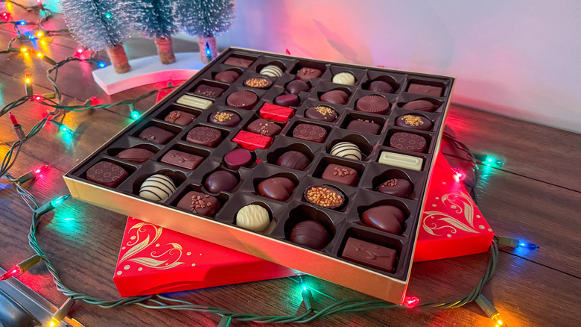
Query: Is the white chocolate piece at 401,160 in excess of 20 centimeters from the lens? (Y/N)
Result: Y
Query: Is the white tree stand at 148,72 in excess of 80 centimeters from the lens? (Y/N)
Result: N
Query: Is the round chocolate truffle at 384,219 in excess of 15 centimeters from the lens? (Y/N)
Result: Y
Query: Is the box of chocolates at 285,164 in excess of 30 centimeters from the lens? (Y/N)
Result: Y
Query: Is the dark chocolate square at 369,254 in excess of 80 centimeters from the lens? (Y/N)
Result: N
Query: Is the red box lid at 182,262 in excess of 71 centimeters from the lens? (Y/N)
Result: N
